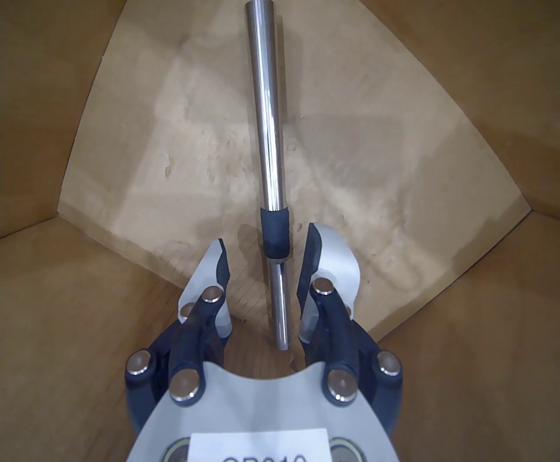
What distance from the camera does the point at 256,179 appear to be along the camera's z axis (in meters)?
0.139

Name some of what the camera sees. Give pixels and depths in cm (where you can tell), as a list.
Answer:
- open brown cardboard box [65, 305]: 12.4 cm
- dark rubbery band [275, 234]

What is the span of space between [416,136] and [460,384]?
6.14 inches

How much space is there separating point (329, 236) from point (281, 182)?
0.154 ft

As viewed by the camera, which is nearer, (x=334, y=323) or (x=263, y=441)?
(x=263, y=441)

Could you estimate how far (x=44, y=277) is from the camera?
0.129m

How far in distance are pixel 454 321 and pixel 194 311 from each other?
0.179 metres

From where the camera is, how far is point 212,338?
75 mm

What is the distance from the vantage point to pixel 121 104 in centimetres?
12.3

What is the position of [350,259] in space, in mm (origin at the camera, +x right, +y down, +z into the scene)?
(34, 15, 92)

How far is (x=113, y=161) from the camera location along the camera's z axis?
0.136m

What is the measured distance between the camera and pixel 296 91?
11.9cm

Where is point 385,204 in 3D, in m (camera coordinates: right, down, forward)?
(0.076, -0.014, 0.142)

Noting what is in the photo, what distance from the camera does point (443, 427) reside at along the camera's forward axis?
114 millimetres

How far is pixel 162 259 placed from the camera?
16.4cm

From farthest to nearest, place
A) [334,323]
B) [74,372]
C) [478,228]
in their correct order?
[478,228] > [74,372] > [334,323]

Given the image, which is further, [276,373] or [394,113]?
[276,373]

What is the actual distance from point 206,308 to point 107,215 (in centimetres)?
12.5
